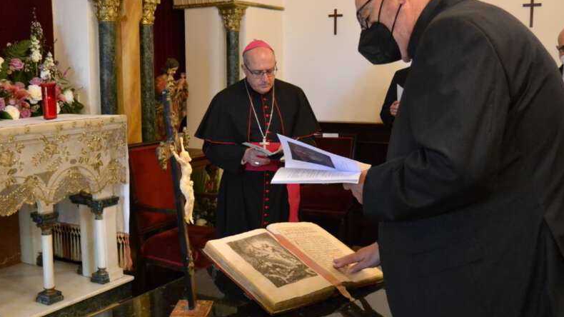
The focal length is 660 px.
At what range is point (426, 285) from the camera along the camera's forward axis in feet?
5.34

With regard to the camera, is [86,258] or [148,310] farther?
[86,258]

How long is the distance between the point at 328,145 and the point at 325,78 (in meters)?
1.12

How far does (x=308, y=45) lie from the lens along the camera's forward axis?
284 inches

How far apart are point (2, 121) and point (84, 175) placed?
2.04 feet

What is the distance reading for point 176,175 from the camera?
1769mm

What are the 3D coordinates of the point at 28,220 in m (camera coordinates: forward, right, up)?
(4.94, -1.95, -0.48)

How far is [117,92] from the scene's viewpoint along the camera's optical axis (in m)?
5.05

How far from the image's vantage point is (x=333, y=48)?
7.07m

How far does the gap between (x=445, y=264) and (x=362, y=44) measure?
713mm

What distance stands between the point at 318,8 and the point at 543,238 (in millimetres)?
5829

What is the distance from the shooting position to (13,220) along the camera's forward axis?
16.2 feet

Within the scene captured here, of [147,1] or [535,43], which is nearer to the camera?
[535,43]

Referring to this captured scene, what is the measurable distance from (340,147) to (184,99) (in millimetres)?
1674

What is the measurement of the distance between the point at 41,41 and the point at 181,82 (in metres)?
1.92

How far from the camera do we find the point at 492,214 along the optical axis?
156 cm

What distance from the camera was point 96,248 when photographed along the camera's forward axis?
15.3ft

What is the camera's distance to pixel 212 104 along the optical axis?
14.5ft

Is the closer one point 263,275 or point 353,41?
point 263,275

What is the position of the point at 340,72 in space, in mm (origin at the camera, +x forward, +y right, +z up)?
(7053, 623, 916)

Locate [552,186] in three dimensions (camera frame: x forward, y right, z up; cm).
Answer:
(159, 63, -7)

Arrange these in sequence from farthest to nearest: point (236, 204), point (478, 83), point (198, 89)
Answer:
point (198, 89) > point (236, 204) > point (478, 83)

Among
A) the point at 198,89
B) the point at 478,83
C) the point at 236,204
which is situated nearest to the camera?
the point at 478,83
